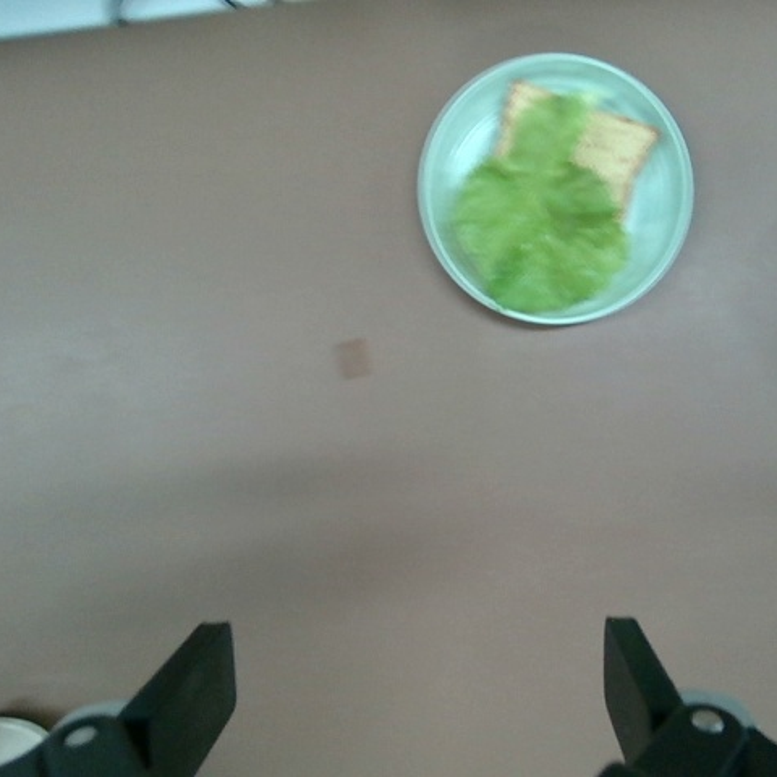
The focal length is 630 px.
The gripper should point straight at the pale green plate at x=457, y=146. How far must it move in each in-plane direction (millimetres)? -> Right: 6 mm and up: 224 mm
